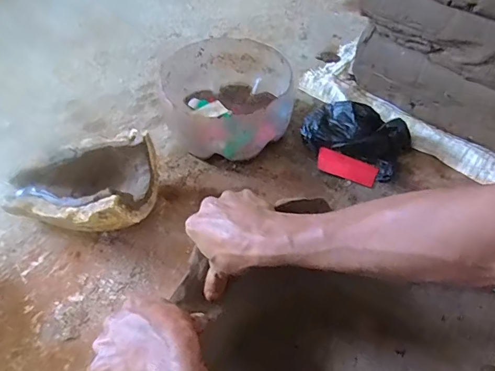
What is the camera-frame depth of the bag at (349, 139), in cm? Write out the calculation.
Edges: (310, 112), (399, 155)
Physical size across the line of sight ~ 18.5 cm
Size in the image = sqrt((399 - 310)**2 + (155 - 112)**2) = 99 px
Focal length ~ 410 px
Depth = focal length * physical size / size in the image = 410 * 18.5 / 99 = 76.6 cm
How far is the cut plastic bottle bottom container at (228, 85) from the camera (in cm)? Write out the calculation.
Edges: (161, 93), (294, 93)
Physical size across the line of sight ~ 25.5 cm
Size in the image = 294 - 161 = 133 px
Depth = focal length * physical size / size in the image = 410 * 25.5 / 133 = 78.6 cm
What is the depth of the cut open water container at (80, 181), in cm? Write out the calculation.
Edges: (2, 208), (157, 160)
Physical size across the line of sight ~ 26.2 cm
Size in the image = sqrt((157 - 2)**2 + (208 - 160)**2) = 162 px
Depth = focal length * physical size / size in the image = 410 * 26.2 / 162 = 66.3 cm
